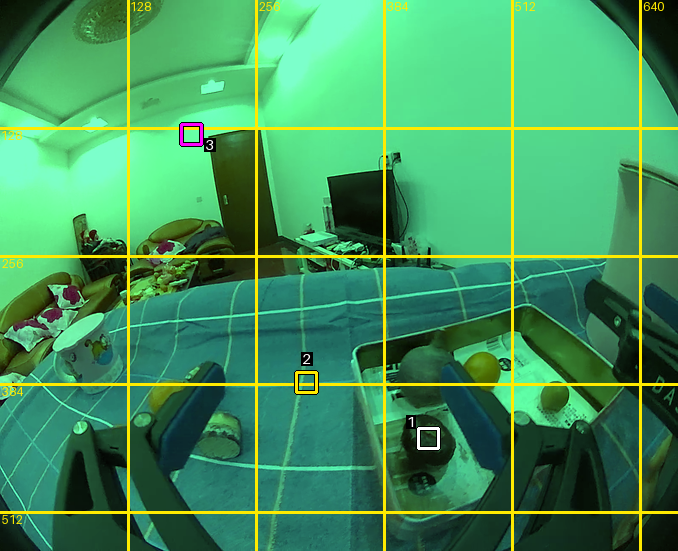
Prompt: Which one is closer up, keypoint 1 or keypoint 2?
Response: keypoint 1

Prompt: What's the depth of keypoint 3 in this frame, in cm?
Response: 318.7 cm

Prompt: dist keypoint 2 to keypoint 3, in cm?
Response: 451.5 cm

